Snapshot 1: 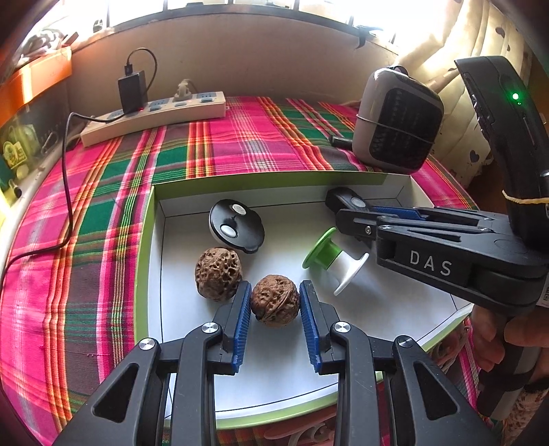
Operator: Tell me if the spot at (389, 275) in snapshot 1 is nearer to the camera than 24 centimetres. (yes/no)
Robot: Yes.
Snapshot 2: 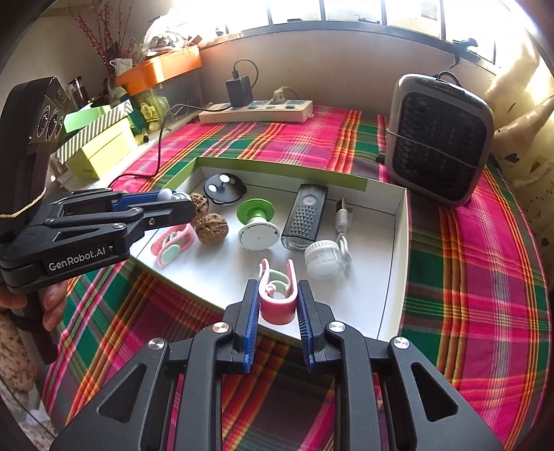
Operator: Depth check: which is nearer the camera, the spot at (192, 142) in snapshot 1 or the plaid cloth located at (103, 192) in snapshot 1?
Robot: The plaid cloth located at (103, 192) in snapshot 1.
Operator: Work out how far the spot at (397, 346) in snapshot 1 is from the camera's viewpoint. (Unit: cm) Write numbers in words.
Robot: Six centimetres.
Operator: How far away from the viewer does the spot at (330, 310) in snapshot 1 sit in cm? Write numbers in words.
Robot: Nine centimetres.
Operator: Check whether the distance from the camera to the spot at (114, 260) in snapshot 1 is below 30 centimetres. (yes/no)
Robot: Yes.
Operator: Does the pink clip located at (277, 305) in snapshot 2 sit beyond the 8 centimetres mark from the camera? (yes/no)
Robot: Yes.
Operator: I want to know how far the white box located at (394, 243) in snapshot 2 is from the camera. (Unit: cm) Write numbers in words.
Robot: Seventeen centimetres.
